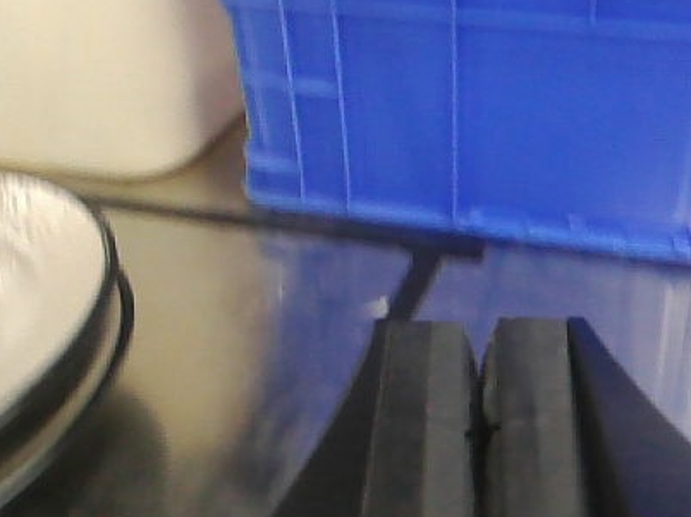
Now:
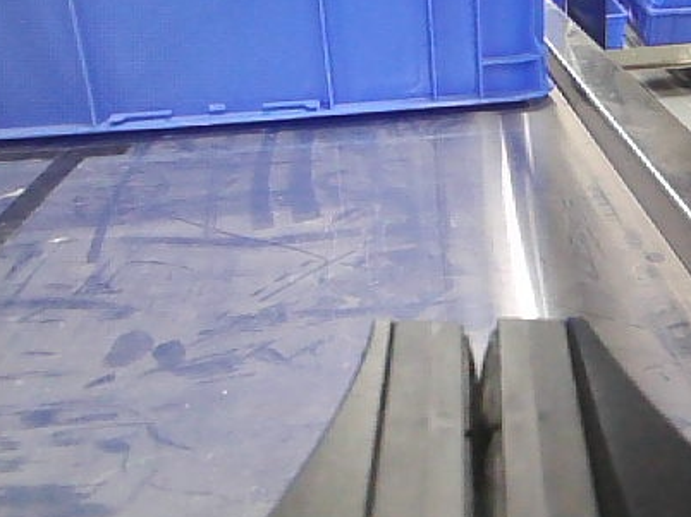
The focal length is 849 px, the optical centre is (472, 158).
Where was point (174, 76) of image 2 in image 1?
[542, 195]
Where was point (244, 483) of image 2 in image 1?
out of view
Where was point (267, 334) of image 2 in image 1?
out of view
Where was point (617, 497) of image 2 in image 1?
on the gripper
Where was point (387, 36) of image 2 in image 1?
out of view
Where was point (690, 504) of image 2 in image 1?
on the gripper
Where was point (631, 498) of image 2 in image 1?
on the gripper
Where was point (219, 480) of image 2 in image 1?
out of view
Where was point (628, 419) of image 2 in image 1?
on the gripper
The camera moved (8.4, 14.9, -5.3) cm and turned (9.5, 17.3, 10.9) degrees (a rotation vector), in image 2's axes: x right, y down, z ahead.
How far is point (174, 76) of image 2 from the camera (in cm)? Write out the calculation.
Match in image 1: (542, 195)
Lens distortion: small
Corrected for the turn = (542, 195) rotated by (-9.5, -17.3, -10.9) degrees = (302, 351)
Parallax in y = 351 - 76 = 275 px
Pixels from centre = 351 - 158 = 193 px
Depth = (focal length * move down - pixels from centre * move ahead) / parallax = (849 * 14.9 - 193 * (-5.3)) / 275 = (12650.1 - (-1022.9)) / 275 = 13673 / 275 = 49.7 cm
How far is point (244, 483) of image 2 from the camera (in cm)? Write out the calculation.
Match in image 1: out of view, so can't triangulate
Depth by eye ≈ 23.4 cm
